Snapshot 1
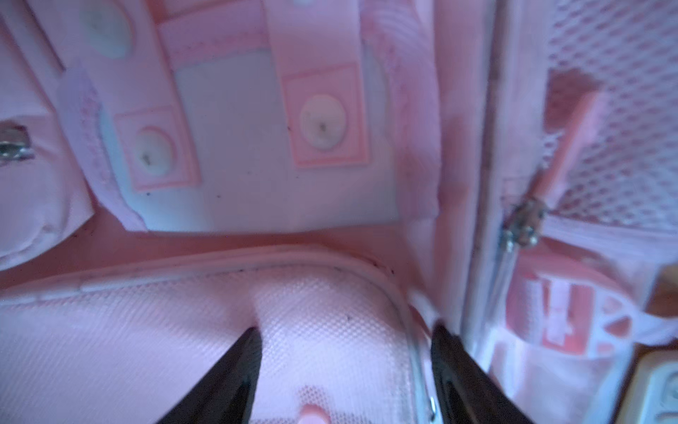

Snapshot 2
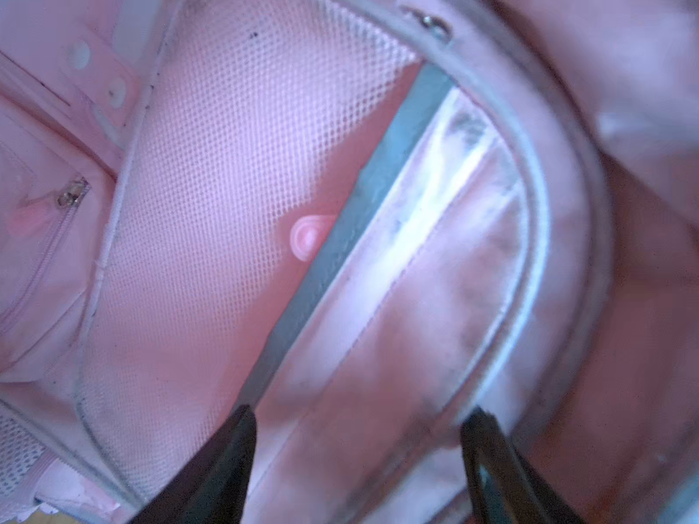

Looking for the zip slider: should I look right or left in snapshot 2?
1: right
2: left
2
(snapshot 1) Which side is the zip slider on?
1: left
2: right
2
